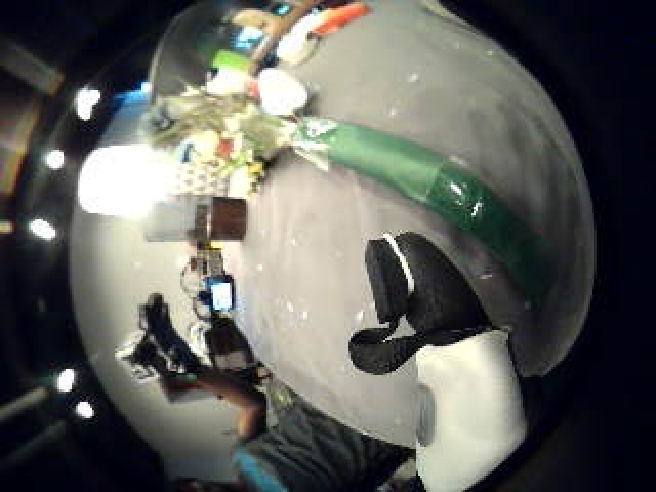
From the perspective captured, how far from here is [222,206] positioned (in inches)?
12.14

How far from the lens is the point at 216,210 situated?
300 millimetres

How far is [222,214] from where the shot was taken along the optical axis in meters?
0.309
